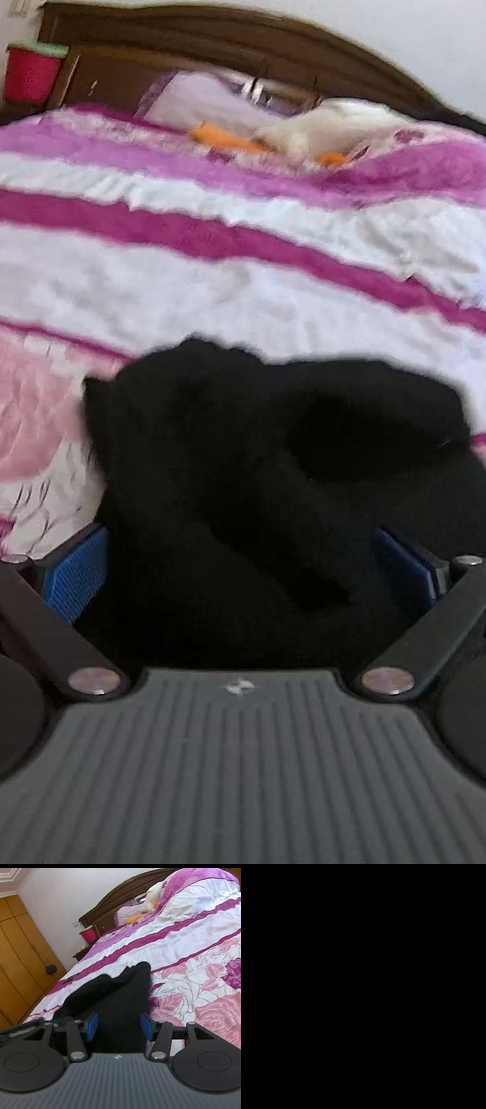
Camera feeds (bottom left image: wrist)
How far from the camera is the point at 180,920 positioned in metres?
0.568

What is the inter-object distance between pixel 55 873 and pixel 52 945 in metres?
1.486

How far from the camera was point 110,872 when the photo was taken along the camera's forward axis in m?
1.548

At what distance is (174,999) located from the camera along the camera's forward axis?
0.737 ft

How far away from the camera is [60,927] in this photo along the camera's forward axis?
7.273 ft

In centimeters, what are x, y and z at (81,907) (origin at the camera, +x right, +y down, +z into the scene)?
(-65.9, -134.3, 196.1)

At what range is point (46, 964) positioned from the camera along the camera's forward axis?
2.294m

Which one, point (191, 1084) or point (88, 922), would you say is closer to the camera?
point (191, 1084)

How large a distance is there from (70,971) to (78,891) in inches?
64.89

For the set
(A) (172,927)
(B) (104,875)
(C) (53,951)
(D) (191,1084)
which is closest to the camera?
(D) (191,1084)

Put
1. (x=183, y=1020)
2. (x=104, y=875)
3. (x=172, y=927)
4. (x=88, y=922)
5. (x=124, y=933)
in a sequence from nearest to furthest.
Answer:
(x=183, y=1020)
(x=172, y=927)
(x=124, y=933)
(x=104, y=875)
(x=88, y=922)

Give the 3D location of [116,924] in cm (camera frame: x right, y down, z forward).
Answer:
(-5.1, -92.8, 186.6)

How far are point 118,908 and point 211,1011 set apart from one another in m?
2.053

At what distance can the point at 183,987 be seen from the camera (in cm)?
23.0

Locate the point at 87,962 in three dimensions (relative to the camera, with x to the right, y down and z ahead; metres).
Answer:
(-0.253, -0.201, 1.024)

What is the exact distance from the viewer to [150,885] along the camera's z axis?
5.132 ft

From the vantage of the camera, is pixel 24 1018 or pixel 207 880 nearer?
pixel 207 880

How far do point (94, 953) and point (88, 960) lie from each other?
19.6cm

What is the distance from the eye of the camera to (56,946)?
8.118 feet

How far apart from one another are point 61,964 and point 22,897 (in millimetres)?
1836

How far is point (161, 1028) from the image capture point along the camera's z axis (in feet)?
0.286

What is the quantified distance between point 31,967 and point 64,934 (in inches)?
34.21

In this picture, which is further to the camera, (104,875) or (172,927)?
(104,875)
